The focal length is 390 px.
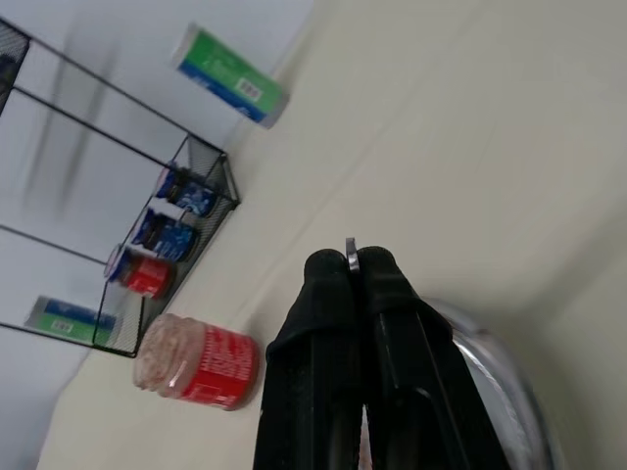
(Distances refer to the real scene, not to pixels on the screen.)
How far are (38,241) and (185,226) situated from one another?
0.33m

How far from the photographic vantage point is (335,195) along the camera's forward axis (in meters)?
0.32

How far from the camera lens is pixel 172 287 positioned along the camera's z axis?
0.56 meters

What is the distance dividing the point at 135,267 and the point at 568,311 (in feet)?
1.72

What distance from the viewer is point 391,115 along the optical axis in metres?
0.31

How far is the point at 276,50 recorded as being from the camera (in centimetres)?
59.8

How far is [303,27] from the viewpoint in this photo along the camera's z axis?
1.914ft

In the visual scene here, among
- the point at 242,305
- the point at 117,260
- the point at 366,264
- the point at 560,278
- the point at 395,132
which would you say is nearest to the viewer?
the point at 366,264

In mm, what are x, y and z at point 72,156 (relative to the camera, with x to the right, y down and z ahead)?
(-386, -129, 619)

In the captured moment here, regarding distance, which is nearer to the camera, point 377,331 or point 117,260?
point 377,331

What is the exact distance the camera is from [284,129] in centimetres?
47.9

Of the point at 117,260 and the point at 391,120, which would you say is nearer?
the point at 391,120

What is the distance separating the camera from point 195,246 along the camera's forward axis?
55.0cm

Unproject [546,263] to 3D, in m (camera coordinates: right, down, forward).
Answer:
(0.098, 0.012, 0.159)

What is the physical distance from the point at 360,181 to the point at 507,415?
0.21 m

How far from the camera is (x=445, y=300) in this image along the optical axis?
187 mm

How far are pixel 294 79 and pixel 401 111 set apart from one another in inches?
10.60

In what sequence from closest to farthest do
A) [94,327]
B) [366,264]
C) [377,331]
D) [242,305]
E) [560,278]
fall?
[377,331] < [366,264] < [560,278] < [242,305] < [94,327]

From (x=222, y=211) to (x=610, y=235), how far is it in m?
0.45

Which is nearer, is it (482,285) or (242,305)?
(482,285)

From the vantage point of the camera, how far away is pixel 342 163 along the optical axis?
33.5 centimetres

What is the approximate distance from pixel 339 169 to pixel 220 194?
21.1 centimetres

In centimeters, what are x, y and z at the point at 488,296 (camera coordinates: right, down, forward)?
(7.9, 2.7, 17.1)
